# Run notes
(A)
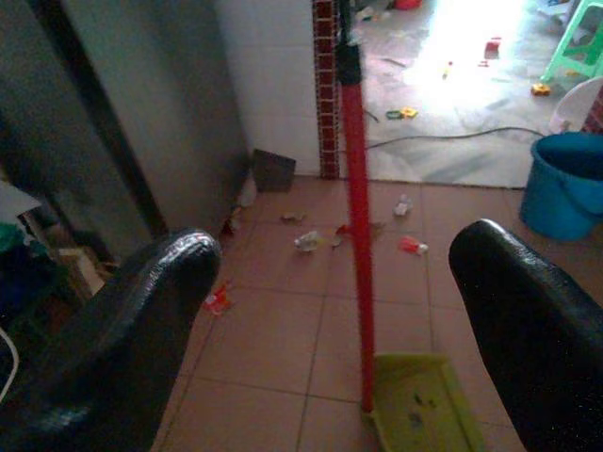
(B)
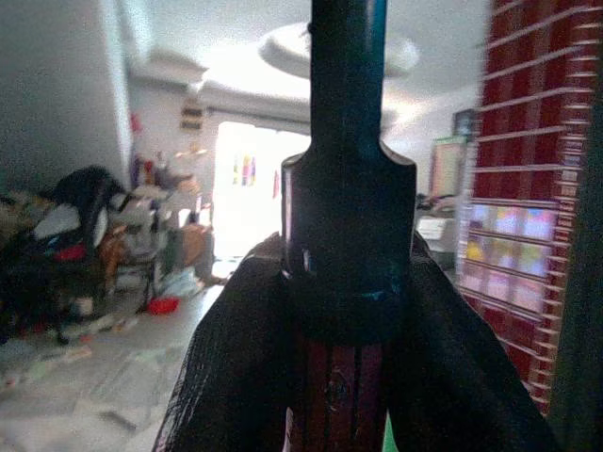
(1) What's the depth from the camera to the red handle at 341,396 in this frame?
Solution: 6.6 cm
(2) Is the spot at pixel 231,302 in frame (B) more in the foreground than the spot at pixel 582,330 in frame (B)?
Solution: yes
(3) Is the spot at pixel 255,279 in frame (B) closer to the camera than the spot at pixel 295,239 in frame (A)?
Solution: yes
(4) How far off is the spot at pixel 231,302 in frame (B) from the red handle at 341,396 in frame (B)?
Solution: 2.5 cm
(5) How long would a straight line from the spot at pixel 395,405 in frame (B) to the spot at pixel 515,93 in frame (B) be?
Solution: 69.1 cm
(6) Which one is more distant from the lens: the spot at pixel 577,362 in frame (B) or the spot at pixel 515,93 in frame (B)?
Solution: the spot at pixel 515,93 in frame (B)
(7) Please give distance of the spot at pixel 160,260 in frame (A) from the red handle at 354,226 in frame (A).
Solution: 33.5 cm
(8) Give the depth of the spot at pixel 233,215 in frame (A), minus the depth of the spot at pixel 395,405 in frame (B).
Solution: 126.3 cm
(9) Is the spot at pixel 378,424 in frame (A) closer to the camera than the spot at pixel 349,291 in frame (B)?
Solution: no
